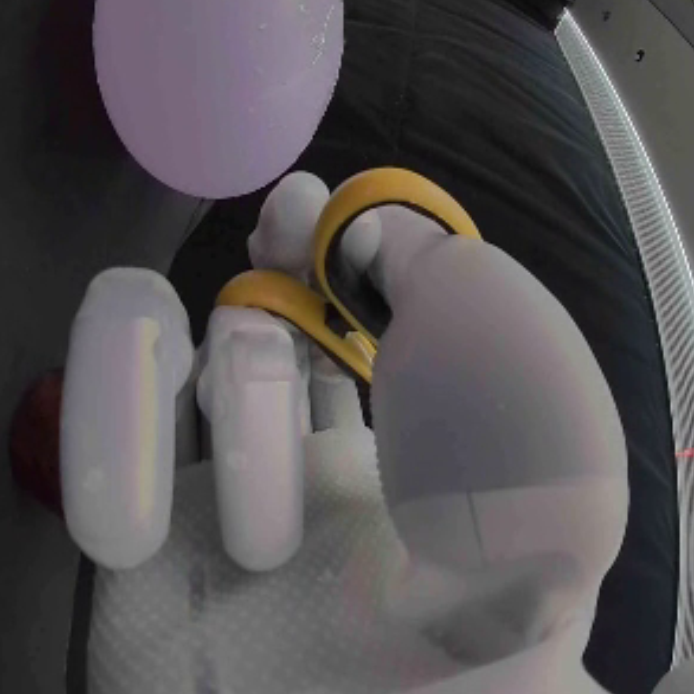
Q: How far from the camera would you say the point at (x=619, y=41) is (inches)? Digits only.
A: 44.4
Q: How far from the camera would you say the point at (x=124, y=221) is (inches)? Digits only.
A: 9.1
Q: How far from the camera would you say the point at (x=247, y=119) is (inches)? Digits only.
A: 5.4
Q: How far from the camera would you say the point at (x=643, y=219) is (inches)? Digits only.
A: 42.9
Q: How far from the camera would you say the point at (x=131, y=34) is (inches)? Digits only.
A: 3.8
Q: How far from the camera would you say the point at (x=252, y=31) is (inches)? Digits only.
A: 4.3
